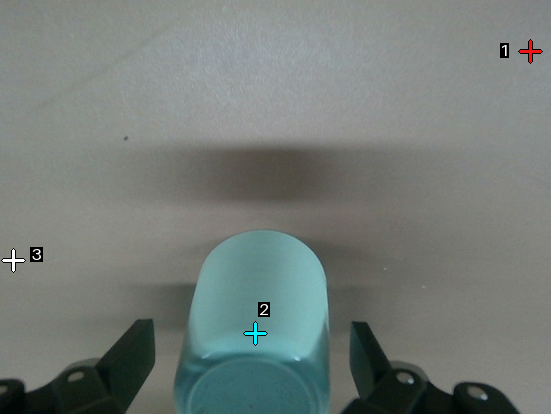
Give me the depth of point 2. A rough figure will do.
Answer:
Around 11 centimeters
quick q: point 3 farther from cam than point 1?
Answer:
Yes
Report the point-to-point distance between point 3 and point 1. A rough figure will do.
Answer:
Around 29 centimeters
